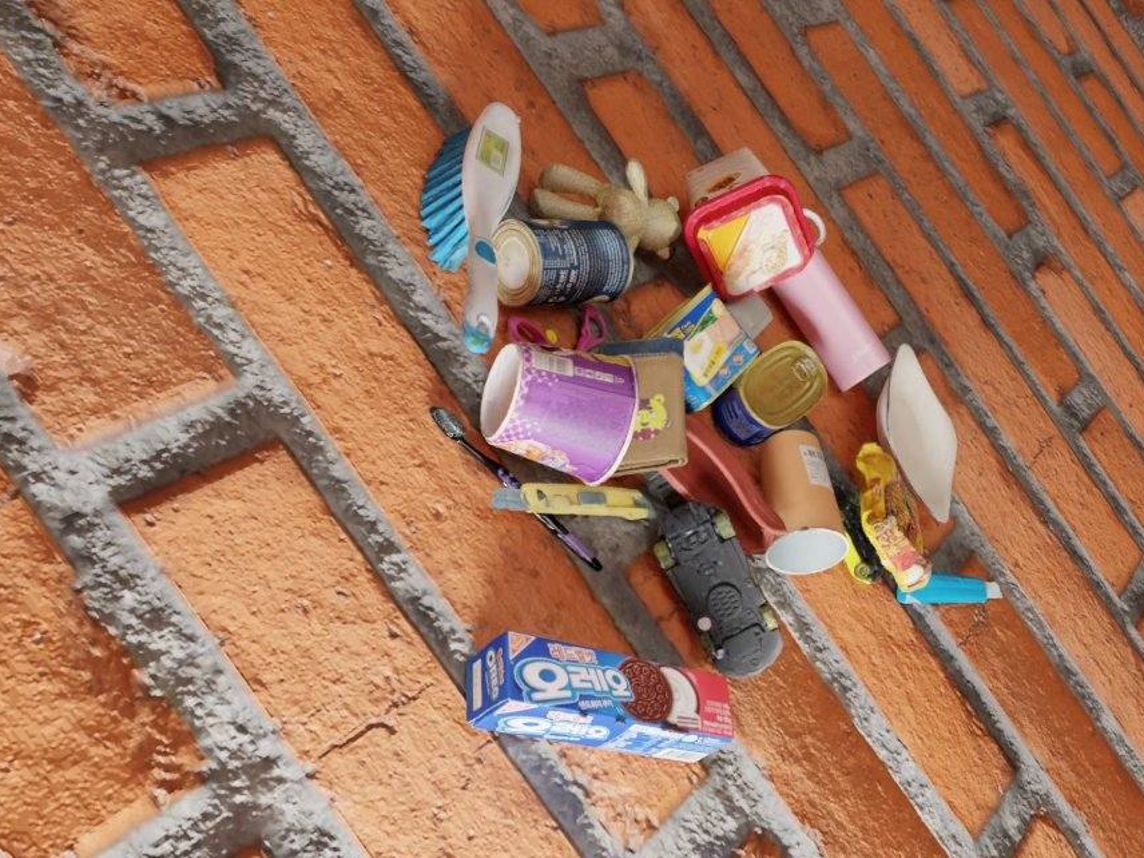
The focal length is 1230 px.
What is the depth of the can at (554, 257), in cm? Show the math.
Edges: (496, 262), (634, 262)
Physical size across the view ≈ 12.1 cm
Size in the image = 634 - 496 = 138 px
Distance = focal length × physical size / size in the image = 1230 × 12.1 / 138 = 107.8 cm
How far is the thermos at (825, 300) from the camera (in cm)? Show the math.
Edges: (804, 208), (883, 367)
Physical size across the view ≈ 19.3 cm
Size in the image = √((883 - 804)² + (367 - 208)²) = 178 px
Distance = focal length × physical size / size in the image = 1230 × 19.3 / 178 = 133.4 cm
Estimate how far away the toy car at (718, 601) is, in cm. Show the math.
Edges: (676, 506), (759, 672)
Physical size across the view ≈ 15.8 cm
Size in the image = √((759 - 676)² + (672 - 506)²) = 186 px
Distance = focal length × physical size / size in the image = 1230 × 15.8 / 186 = 104.5 cm
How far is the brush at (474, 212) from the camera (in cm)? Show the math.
Edges: (501, 102), (466, 346)
Physical size across the view ≈ 20.0 cm
Size in the image = √((501 - 466)² + (346 - 102)²) = 246 px
Distance = focal length × physical size / size in the image = 1230 × 20.0 / 246 = 100.0 cm
